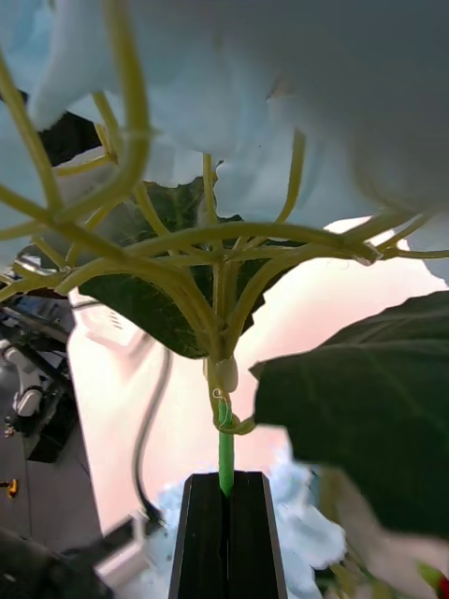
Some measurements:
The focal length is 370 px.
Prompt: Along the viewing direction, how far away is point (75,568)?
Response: Looks like 27.4 centimetres.

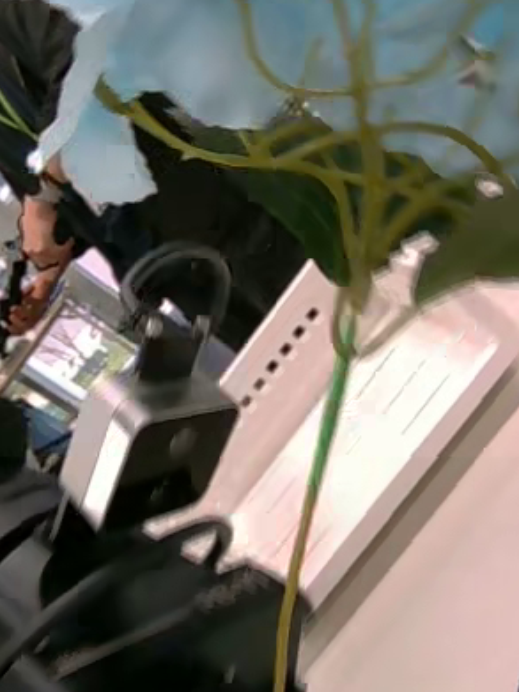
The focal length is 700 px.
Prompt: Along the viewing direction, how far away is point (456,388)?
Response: Looks like 63.0 centimetres.

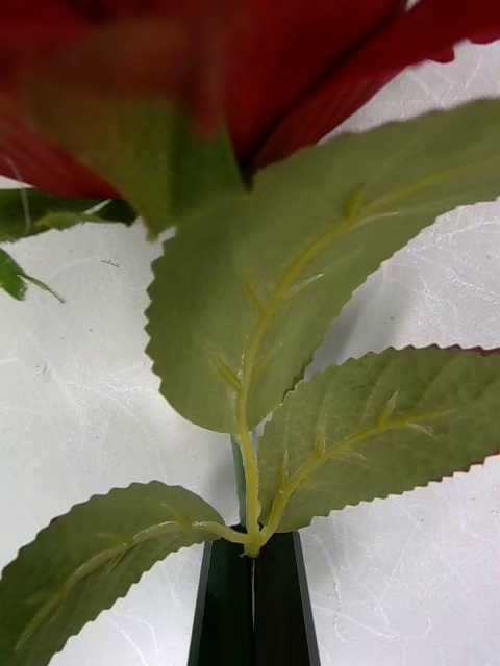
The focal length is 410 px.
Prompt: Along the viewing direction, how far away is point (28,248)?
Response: Looks like 8.7 centimetres.

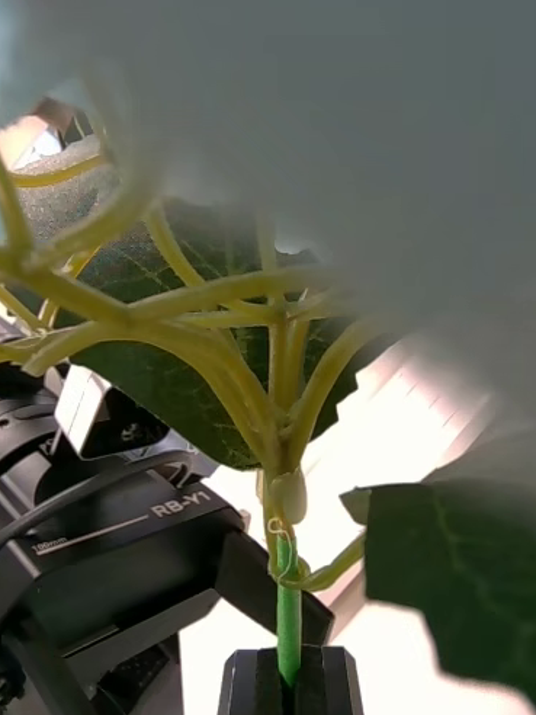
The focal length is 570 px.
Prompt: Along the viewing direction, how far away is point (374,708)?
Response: Looks like 47.9 centimetres.

